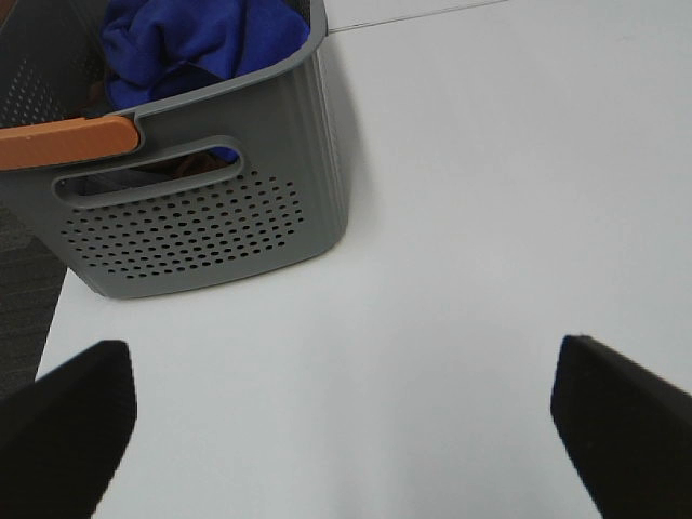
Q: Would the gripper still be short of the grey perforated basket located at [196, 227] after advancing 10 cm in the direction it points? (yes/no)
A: Yes.
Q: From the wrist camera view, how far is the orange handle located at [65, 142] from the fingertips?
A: 25.2 cm.
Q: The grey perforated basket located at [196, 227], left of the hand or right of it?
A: Left.
